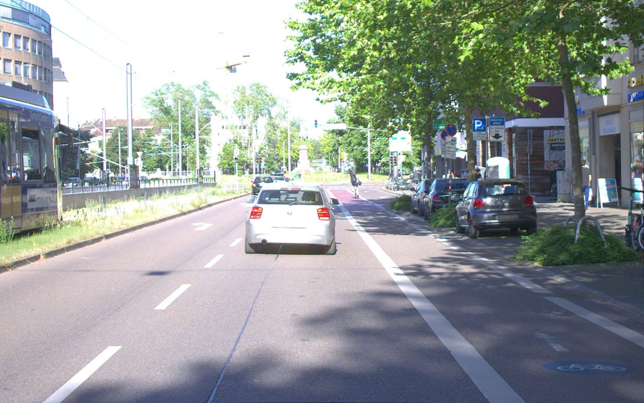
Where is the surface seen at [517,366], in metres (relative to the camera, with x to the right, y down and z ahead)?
(1.69, 1.44, 9.84)

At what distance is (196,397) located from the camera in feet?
27.4

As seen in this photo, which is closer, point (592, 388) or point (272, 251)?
point (592, 388)

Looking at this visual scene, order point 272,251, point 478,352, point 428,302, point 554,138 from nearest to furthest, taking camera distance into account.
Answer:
point 478,352
point 428,302
point 272,251
point 554,138

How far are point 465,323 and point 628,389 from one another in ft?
13.7

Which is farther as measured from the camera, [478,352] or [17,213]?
[17,213]

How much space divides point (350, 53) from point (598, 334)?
994 inches

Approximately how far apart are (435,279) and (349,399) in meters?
10.4

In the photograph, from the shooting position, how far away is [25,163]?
23320 millimetres

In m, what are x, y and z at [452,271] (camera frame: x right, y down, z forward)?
(2.28, 1.27, 19.77)

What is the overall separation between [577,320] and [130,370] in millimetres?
5943

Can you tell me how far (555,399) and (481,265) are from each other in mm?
13213

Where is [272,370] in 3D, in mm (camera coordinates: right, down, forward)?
(-392, 1420, 9508)

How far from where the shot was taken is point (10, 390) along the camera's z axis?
8663 millimetres

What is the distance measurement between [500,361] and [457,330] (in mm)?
1996

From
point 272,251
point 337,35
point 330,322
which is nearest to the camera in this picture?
point 330,322

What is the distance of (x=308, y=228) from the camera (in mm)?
21391

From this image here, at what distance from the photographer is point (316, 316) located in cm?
1323

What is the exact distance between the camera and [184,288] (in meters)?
16.3

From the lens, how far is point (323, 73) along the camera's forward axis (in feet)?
114

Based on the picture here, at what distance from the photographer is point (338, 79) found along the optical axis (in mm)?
32294

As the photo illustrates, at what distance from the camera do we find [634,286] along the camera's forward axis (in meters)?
16.9

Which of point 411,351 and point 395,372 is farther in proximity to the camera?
point 411,351
